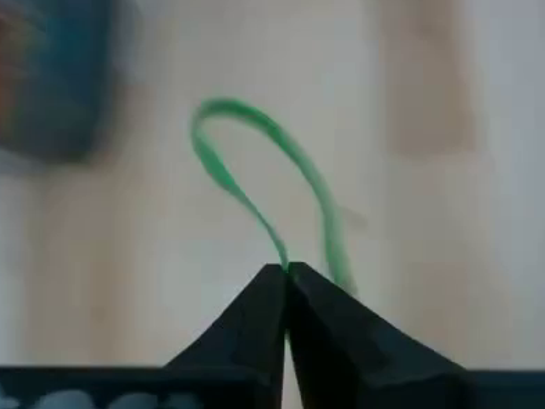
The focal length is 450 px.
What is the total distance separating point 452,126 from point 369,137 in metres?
0.034

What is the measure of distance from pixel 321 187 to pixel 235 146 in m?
0.049

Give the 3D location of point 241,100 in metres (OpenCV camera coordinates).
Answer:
(-0.016, -0.052, 0.224)

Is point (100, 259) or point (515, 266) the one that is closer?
point (515, 266)

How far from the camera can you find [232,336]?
0.224 feet

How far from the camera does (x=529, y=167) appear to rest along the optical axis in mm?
180

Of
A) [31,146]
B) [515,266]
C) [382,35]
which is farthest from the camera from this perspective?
[31,146]

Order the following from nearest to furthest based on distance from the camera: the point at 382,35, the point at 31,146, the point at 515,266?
the point at 515,266 < the point at 382,35 < the point at 31,146

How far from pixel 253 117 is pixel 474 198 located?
4.17 inches

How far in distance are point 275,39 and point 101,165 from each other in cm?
11.5

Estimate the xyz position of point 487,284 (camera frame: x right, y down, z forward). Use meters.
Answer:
(0.082, 0.031, 0.176)

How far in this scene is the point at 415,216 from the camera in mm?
189

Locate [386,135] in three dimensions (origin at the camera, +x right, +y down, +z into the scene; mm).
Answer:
(49, -30, 199)

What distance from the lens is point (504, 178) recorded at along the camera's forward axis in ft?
0.597

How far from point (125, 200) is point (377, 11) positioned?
15.6 centimetres

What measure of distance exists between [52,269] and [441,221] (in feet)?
0.655

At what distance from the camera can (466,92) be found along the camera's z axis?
19.2cm

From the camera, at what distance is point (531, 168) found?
0.180m

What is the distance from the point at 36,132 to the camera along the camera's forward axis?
0.226m

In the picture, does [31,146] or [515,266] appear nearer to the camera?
[515,266]

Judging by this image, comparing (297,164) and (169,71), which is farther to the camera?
(169,71)

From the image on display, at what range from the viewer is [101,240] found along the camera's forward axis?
0.234 metres

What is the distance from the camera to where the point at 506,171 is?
182 millimetres
